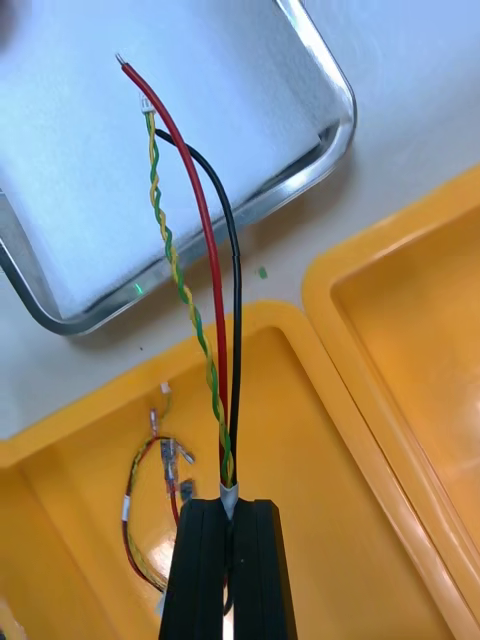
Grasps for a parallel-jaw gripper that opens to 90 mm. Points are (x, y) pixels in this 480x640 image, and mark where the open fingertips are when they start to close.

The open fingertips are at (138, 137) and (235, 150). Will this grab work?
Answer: Yes

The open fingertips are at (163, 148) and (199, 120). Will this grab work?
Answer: Yes

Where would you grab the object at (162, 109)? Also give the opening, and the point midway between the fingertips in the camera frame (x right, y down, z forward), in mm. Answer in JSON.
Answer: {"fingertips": [[165, 156], [207, 126]], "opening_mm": 27, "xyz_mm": [-24, -95, 210]}

